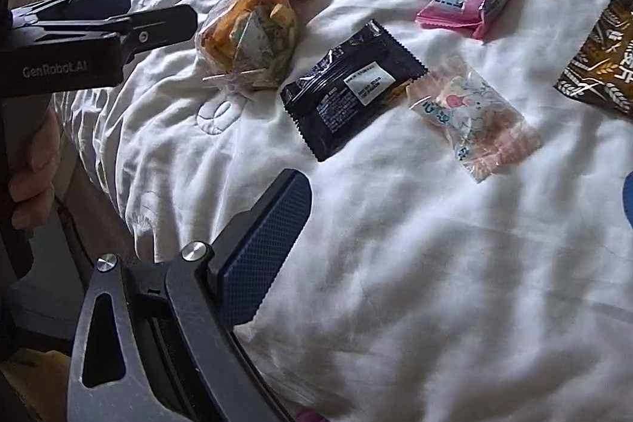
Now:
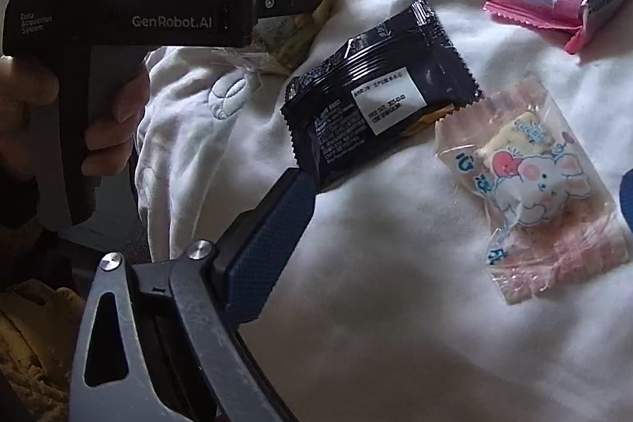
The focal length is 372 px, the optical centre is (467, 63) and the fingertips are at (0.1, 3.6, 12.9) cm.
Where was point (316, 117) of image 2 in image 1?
[317, 103]
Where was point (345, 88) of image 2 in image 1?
[336, 80]
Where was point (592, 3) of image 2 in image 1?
[486, 8]
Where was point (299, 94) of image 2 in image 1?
[299, 92]
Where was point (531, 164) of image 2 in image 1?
[469, 98]
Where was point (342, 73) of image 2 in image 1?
[330, 72]
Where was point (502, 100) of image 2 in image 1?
[440, 72]
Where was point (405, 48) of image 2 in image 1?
[371, 50]
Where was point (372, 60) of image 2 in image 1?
[349, 61]
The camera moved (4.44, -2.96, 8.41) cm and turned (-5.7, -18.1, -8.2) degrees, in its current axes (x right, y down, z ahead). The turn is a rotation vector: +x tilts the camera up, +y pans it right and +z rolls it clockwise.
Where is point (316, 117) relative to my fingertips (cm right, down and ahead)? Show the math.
In image 1: (317, 103)
Lens distortion: small
Corrected for the turn = (317, 103) rotated by (5.7, 18.1, 8.2) degrees = (441, 52)
Disparity in x = 441 - 316 = 125 px
Pixels from centre = 441 - 467 = -26 px
Depth = (focal length × move right - pixels from centre × move ahead) / disparity = (372 × 4.44 - (-26) × 8.41) / 125 = (1651.68 - (-218.66)) / 125 = 1870.34 / 125 = 15.0 cm
Right of the camera ≈ -6.5 cm
Down from the camera ≈ 2.3 cm
From the fingertips = (right, down, depth) - fingertips = (-6.5, 2.3, 15.0) - (0.1, 3.6, 12.9) = (-6.6, -1.3, 2.1) cm
Would the fingertips close on that exact spot? no
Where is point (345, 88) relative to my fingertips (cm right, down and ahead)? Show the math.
In image 1: (336, 80)
Lens distortion: small
Corrected for the turn = (336, 80) rotated by (5.7, 18.1, 8.2) degrees = (460, 33)
Disparity in x = 460 - 345 = 115 px
Pixels from centre = 460 - 467 = -7 px
Depth = (focal length × move right - pixels from centre × move ahead) / disparity = (372 × 4.44 - (-7) × 8.41) / 115 = (1651.68 - (-58.87)) / 115 = 1710.55 / 115 = 14.9 cm
Right of the camera ≈ -5.1 cm
Down from the camera ≈ 1.0 cm
From the fingertips = (right, down, depth) - fingertips = (-5.1, 1.0, 14.9) - (0.1, 3.6, 12.9) = (-5.2, -2.6, 2.0) cm
Would the fingertips close on that exact spot? no
